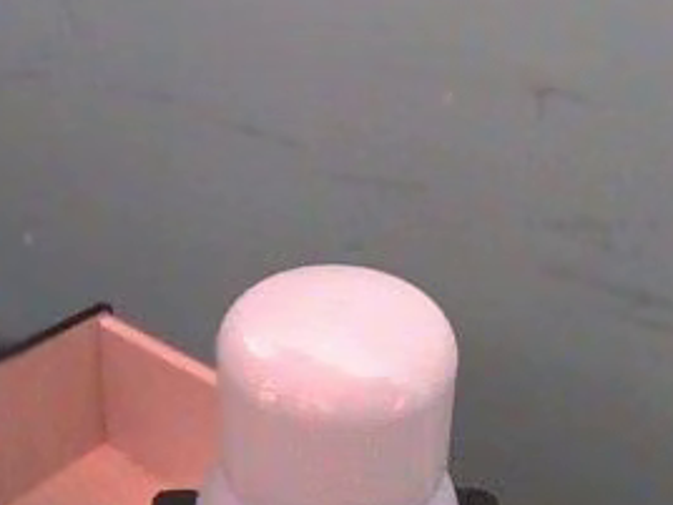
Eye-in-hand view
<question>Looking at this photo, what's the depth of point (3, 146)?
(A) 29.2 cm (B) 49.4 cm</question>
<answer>(B)</answer>
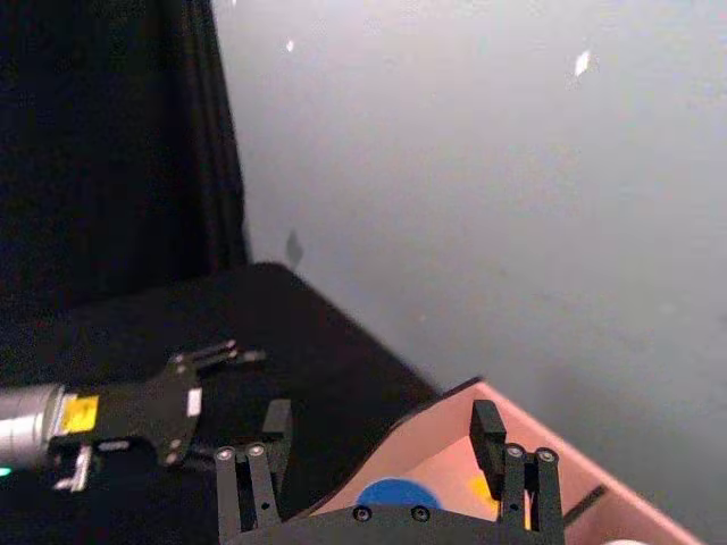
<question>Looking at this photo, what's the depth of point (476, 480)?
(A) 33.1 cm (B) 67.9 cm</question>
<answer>(A)</answer>
